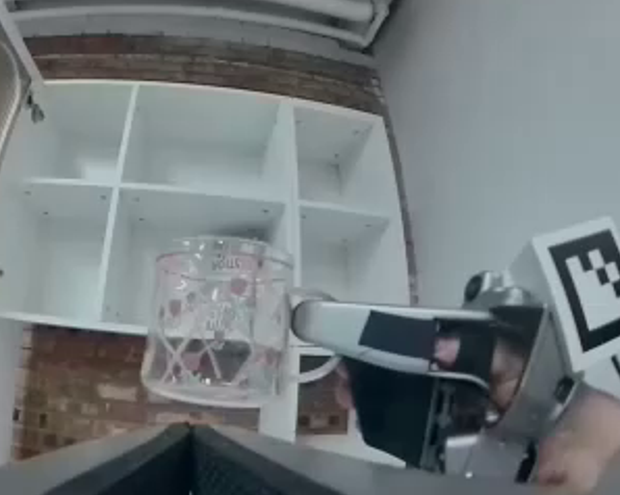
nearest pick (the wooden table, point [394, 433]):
no wooden table in this image
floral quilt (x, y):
not in the image
